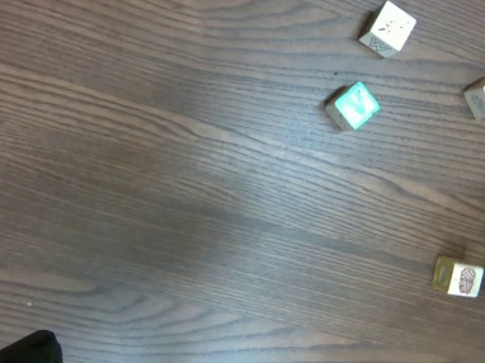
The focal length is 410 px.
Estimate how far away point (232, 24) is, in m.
0.348
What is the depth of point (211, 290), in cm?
37.6
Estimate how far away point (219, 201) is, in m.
0.366
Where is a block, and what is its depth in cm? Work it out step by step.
Pixel: (386, 32)
Endpoints: (371, 19), (404, 41)
Size in pixels = √((404 − 371)² + (41 − 19)²) = 40 px
Actual size ≈ 3.3 cm
Distance from the camera = focal length × actual size ÷ size in pixels = 410 × 3.3 ÷ 40 = 33.8 cm
